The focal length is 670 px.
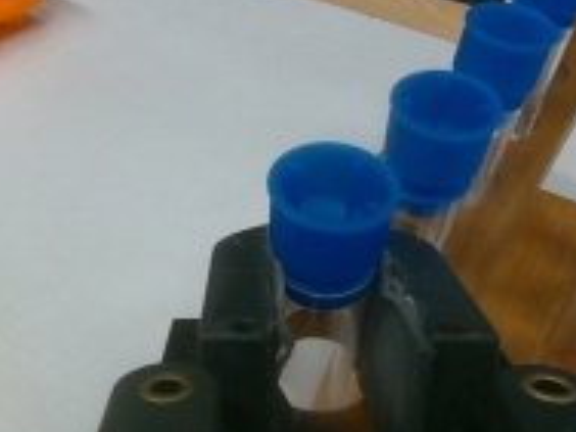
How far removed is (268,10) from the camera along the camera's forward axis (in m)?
0.412

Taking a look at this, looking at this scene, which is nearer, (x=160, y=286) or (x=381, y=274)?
(x=381, y=274)

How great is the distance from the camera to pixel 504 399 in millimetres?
68

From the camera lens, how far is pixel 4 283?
0.780 ft

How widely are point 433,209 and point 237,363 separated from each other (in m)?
0.035

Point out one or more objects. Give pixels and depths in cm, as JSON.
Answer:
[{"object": "wooden rack", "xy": [525, 265], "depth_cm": 23.2}]

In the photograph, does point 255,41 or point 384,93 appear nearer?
point 384,93

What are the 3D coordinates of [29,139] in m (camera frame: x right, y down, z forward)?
(-0.121, -0.036, 0.306)

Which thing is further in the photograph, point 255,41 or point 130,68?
point 255,41

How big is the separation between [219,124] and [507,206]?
19.6 cm

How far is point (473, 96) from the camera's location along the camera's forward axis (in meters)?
0.085

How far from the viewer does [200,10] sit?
411 mm

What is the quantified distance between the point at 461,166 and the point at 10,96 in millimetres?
303

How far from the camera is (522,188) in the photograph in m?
0.152

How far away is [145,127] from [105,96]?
0.118 ft

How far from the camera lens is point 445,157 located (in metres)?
0.083

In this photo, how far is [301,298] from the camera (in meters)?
0.083

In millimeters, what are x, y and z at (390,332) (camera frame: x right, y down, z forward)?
(12, 14, 81)
